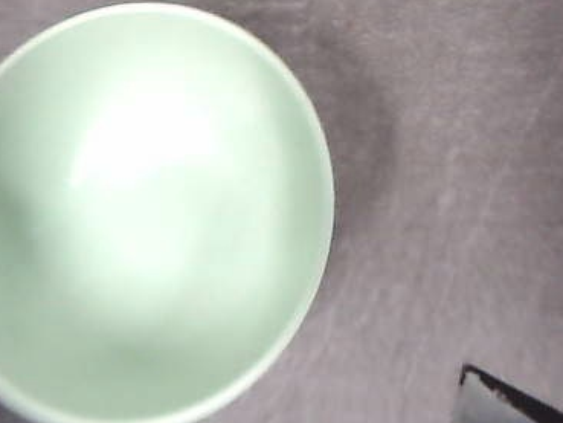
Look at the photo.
Input: Could you estimate how far the green bowl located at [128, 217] is from the fingertips of the gripper in m? Digits only.
Output: 0.147
